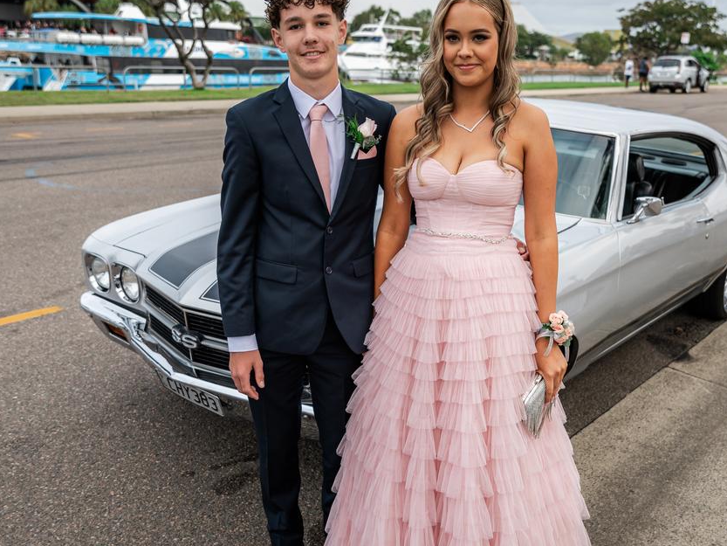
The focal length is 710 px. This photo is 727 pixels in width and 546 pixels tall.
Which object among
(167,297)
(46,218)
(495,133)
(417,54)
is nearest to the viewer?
(495,133)

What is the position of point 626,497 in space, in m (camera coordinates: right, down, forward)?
(1.14, 0.97, 3.05)

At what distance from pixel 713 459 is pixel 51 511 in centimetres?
300

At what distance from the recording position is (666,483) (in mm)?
3164

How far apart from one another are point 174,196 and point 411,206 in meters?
6.59

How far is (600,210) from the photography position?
363 centimetres

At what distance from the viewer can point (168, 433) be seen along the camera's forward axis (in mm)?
3458

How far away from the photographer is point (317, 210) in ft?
6.93

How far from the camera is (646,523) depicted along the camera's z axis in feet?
9.44

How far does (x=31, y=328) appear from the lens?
15.1 feet

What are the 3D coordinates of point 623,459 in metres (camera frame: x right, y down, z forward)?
(1.23, 0.88, 3.35)

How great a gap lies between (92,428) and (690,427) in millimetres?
3055

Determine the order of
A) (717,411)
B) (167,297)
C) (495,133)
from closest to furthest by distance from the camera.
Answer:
(495,133)
(167,297)
(717,411)

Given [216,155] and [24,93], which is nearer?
[216,155]

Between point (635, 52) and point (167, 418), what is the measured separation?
5958cm

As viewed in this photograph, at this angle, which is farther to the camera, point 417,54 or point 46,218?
point 417,54

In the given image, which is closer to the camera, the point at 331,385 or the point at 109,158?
the point at 331,385

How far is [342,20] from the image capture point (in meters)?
2.12

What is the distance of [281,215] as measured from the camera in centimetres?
212

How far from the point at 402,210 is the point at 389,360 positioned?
0.49 meters

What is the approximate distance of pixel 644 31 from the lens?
54.5 m

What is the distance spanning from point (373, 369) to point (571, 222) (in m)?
1.72

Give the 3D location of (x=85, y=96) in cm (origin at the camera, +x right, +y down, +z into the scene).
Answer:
(-845, -534, 2137)
